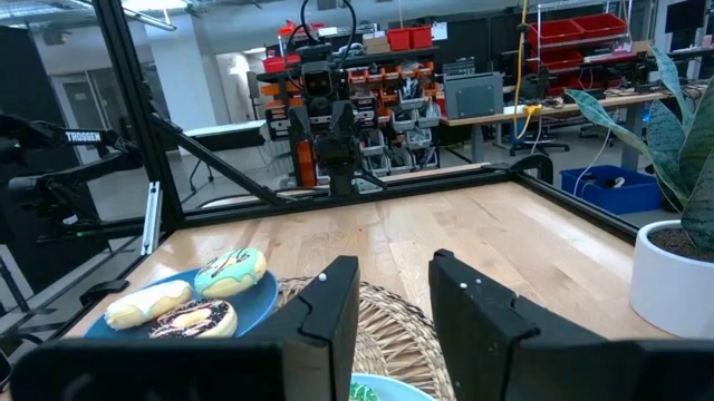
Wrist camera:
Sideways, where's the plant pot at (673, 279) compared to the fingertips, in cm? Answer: To line the gripper up with the plant pot at (673, 279), it needs to move 25.3 cm right.
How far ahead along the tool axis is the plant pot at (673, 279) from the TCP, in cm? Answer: The gripper's remaining advance to be level with the plant pot at (673, 279) is 16.6 cm.
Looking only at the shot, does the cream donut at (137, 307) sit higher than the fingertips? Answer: No.
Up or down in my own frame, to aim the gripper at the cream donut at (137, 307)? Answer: To aim directly at the cream donut at (137, 307), the end effector must shift, in its own frame, down.
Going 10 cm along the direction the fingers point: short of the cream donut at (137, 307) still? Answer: yes
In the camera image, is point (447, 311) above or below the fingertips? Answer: In the camera image, point (447, 311) is below the fingertips.
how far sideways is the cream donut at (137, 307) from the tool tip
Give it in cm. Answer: The left-right offset of the cream donut at (137, 307) with respect to the end effector is 23.8 cm left.
